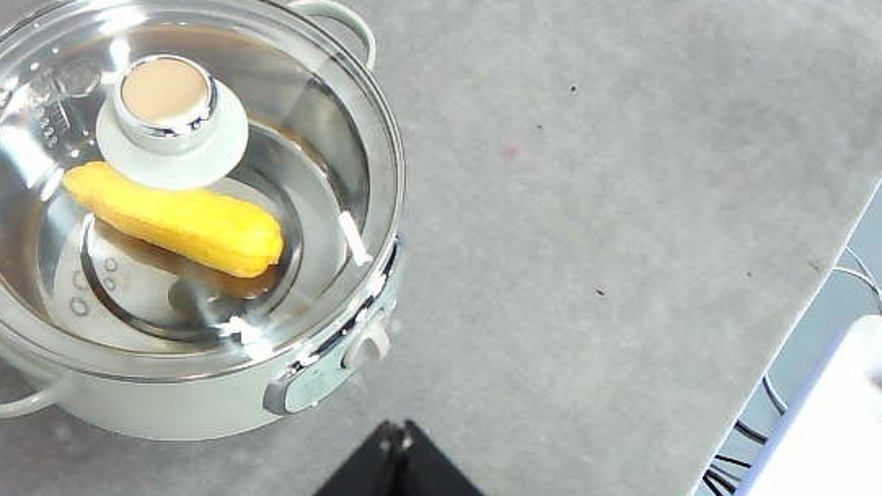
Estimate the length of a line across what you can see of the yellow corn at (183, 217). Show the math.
Real span: about 13.6 cm
Edges: (66, 176), (280, 252)
Apparent span = sqrt((280 - 66)^2 + (252 - 176)^2) = 227 px
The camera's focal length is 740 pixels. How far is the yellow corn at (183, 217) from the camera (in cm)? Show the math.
Distance = focal length * real span / apparent span = 740 * 13.6 / 227 = 44.3 cm
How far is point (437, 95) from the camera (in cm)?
59.5
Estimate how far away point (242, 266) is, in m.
0.43
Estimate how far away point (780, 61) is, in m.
0.66
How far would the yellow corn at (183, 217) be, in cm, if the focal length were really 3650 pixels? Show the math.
Distance = focal length * real span / apparent span = 3650 * 13.6 / 227 = 218.7 cm
